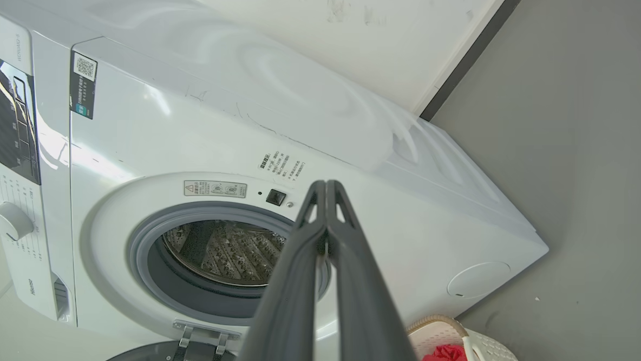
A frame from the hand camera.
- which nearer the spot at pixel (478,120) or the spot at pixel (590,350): The spot at pixel (590,350)
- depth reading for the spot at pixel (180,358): 53.1 centimetres
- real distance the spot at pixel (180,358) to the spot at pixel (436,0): 107.2 centimetres
